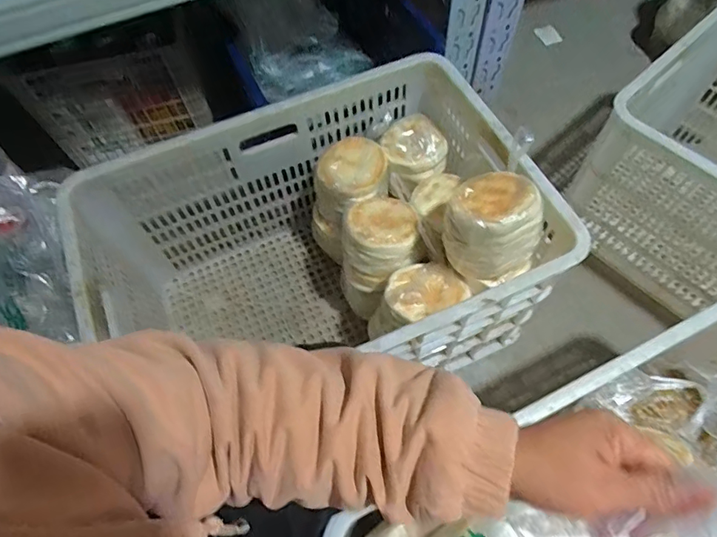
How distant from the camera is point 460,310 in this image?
54.7 cm

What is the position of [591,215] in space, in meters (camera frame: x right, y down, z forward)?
(0.405, -0.092, 0.824)

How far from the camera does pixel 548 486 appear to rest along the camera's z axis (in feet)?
0.931

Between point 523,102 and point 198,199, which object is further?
point 523,102

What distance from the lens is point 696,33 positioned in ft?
2.374

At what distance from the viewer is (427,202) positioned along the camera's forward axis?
737mm

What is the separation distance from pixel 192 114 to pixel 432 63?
1.780ft

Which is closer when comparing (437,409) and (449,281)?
(437,409)

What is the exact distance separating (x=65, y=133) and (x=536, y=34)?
43.53 inches

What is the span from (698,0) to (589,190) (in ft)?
2.074

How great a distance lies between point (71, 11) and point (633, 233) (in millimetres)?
892

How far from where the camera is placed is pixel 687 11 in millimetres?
1062

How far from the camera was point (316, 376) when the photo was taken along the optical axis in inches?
12.87

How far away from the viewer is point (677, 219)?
0.733m

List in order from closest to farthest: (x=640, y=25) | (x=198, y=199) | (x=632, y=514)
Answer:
(x=632, y=514) < (x=198, y=199) < (x=640, y=25)

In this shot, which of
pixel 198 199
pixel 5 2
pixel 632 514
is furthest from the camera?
pixel 198 199

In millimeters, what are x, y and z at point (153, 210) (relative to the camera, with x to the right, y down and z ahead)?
(-340, -97, 789)

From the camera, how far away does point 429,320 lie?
0.535 metres

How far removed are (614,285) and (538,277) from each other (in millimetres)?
335

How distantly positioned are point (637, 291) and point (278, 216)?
2.123ft

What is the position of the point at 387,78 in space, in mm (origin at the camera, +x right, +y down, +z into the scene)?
(44, -293, 730)

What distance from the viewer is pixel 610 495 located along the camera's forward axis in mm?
270

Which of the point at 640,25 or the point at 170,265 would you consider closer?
the point at 170,265
